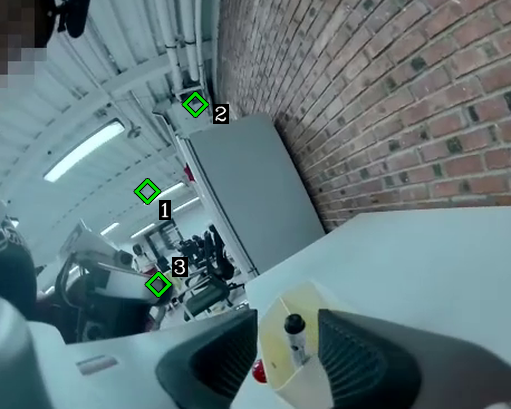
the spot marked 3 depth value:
0.13 m
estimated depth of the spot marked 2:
2.11 m
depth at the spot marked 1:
3.58 m
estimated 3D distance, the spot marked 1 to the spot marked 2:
2.41 m
